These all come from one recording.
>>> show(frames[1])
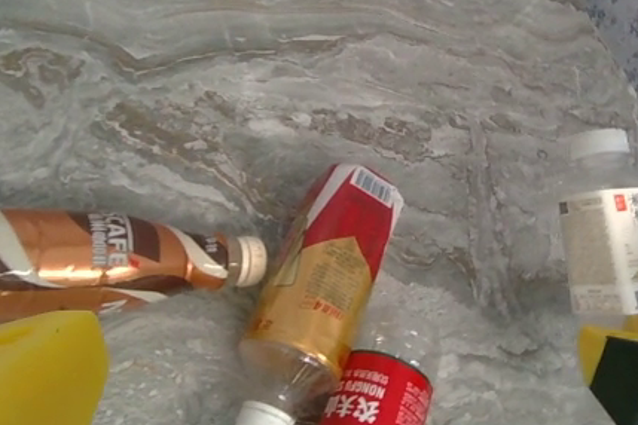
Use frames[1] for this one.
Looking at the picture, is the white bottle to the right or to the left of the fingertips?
Right.
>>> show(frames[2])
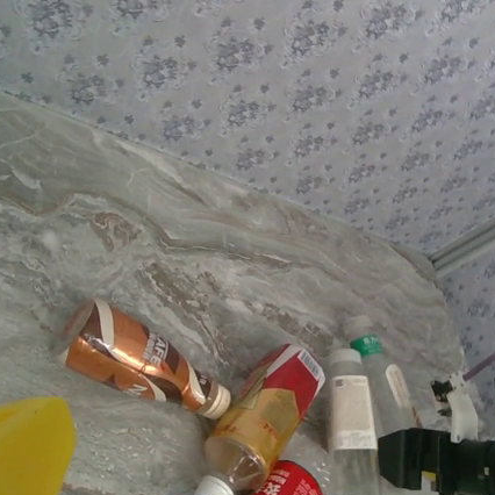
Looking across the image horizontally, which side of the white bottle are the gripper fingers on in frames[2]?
Left.
